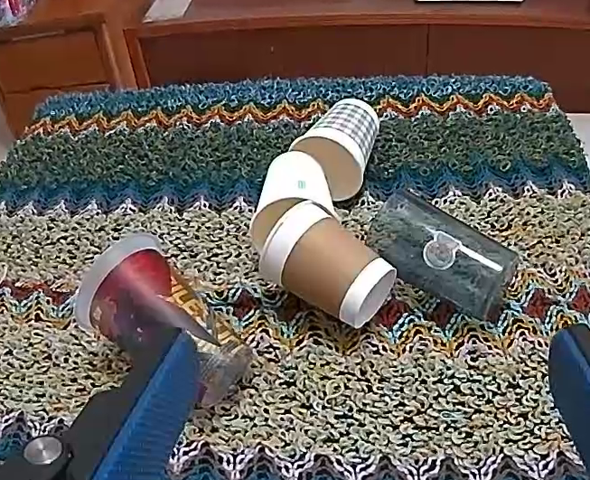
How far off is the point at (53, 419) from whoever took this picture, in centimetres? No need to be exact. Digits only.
40

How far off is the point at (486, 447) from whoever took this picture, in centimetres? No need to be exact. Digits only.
35

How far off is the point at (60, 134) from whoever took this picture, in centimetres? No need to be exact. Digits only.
64

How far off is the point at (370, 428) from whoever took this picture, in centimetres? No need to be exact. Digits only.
37

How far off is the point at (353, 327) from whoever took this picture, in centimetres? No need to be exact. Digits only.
43

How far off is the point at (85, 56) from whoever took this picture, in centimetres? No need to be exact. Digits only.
142

